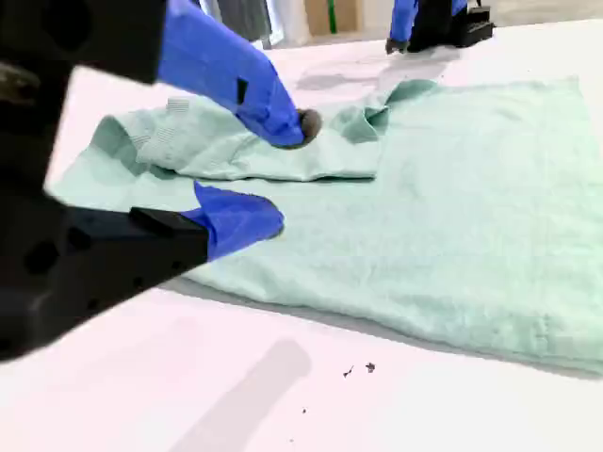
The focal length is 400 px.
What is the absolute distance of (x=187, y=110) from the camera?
23.0 cm

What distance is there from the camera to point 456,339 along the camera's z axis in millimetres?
134

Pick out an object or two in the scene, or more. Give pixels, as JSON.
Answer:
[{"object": "shirt", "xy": [452, 188]}]
